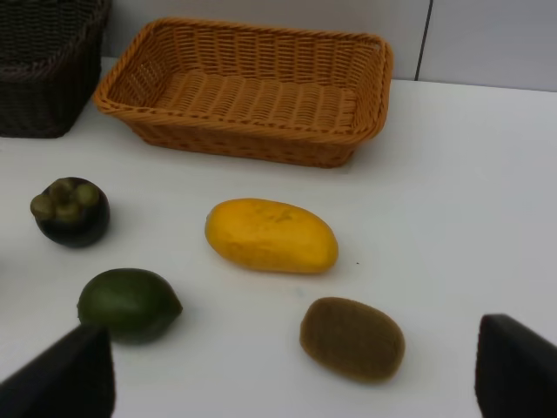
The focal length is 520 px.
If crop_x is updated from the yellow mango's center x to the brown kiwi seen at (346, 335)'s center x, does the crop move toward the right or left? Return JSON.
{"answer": "right"}
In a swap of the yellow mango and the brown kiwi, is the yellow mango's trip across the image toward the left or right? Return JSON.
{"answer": "right"}
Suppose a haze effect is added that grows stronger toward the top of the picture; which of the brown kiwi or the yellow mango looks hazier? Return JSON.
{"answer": "the yellow mango"}
